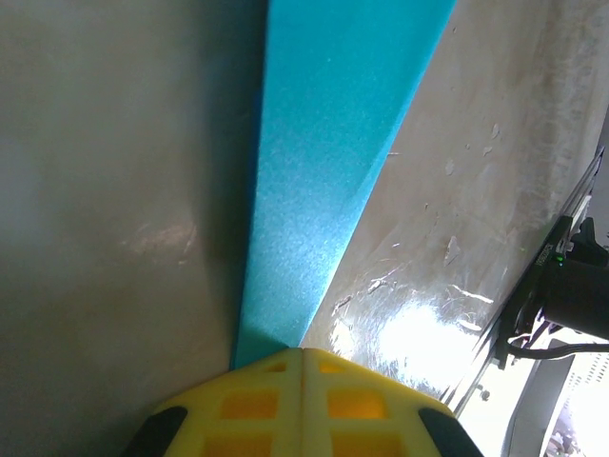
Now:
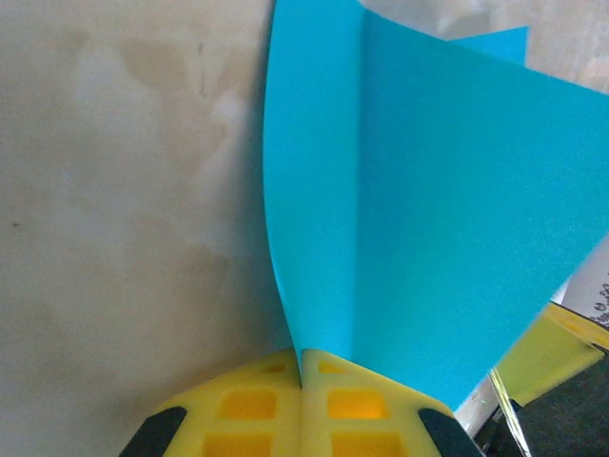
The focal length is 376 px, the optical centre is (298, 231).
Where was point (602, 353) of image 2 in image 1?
out of view
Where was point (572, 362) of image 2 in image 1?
out of view
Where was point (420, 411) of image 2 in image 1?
on the gripper
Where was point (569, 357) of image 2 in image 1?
out of view
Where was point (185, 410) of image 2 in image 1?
on the gripper
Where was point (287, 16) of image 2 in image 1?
out of view
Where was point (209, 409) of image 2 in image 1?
on the gripper
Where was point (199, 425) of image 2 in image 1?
on the gripper
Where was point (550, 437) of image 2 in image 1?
out of view
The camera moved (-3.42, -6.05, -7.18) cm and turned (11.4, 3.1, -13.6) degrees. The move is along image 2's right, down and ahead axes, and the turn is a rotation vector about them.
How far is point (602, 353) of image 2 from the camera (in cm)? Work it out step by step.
Same point in image 1: out of view, so can't triangulate
Depth ~ 12.3 cm
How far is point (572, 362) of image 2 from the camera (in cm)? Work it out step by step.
Same point in image 1: out of view, so can't triangulate
Depth ~ 12.6 cm
